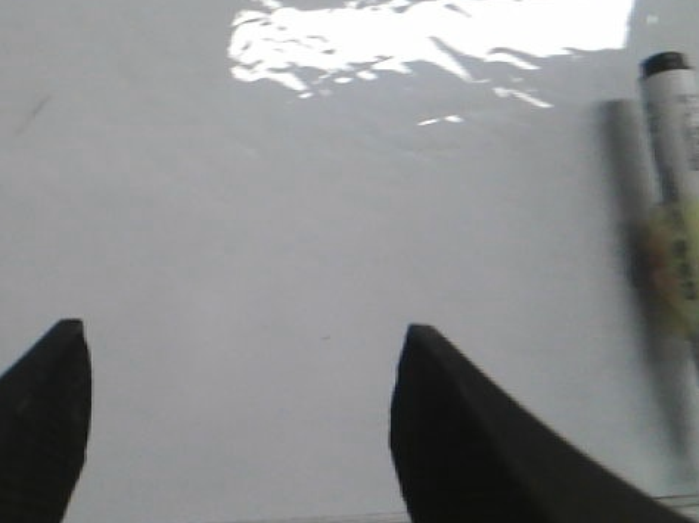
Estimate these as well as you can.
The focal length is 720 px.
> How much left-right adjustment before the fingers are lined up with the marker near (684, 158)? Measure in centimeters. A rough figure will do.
14 cm right.
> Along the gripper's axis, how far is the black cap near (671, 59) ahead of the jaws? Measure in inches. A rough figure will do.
5 in.
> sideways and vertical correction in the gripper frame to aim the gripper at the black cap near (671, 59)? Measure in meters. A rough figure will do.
0.14 m right, then 0.02 m up.
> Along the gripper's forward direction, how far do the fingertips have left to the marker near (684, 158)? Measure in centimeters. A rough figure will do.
12 cm.
